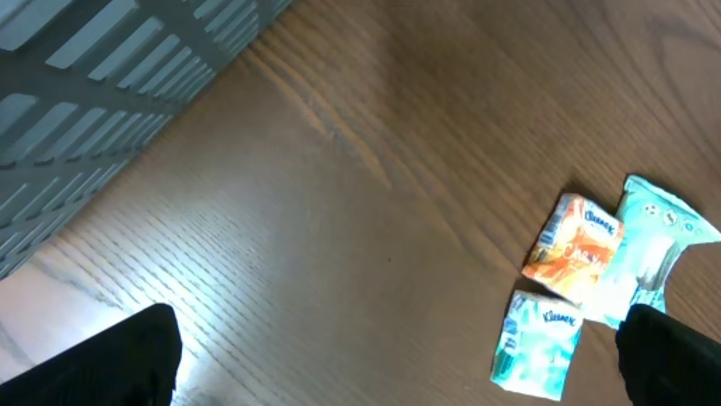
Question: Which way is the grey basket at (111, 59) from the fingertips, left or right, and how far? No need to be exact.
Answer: The left-right offset of the grey basket at (111, 59) with respect to the end effector is 9cm left.

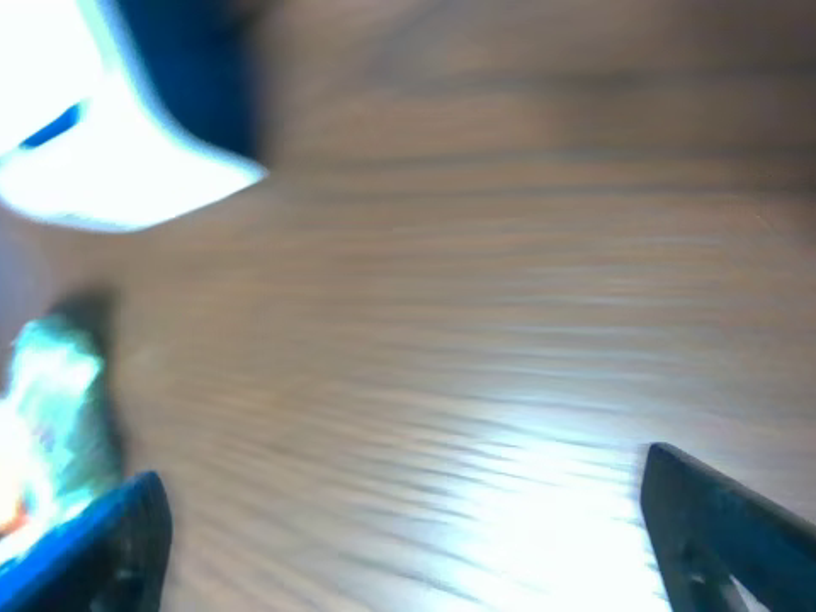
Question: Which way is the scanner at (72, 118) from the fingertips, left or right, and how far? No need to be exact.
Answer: The left-right offset of the scanner at (72, 118) with respect to the end effector is 11cm left.

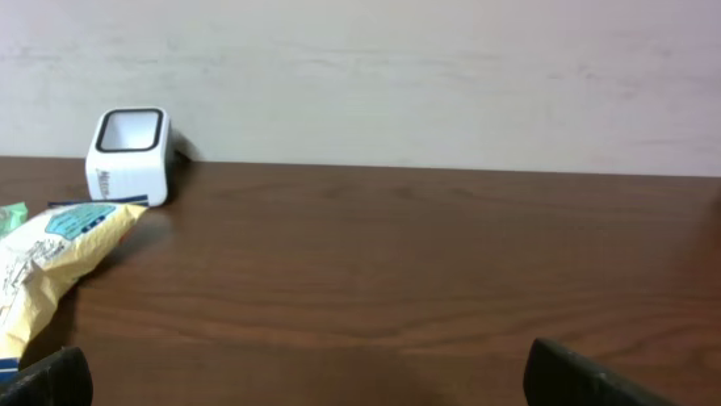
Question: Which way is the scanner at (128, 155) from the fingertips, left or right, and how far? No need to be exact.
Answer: The left-right offset of the scanner at (128, 155) with respect to the end effector is 19cm left.

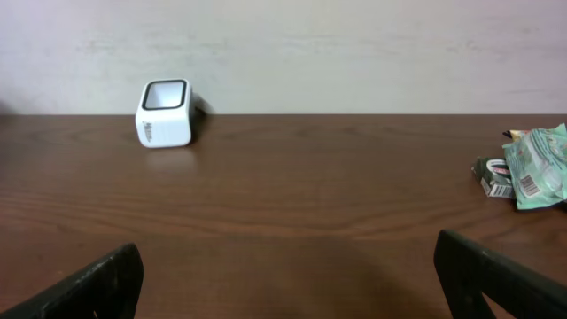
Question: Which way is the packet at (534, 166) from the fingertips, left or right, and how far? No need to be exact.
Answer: The left-right offset of the packet at (534, 166) with respect to the end effector is 30cm right.

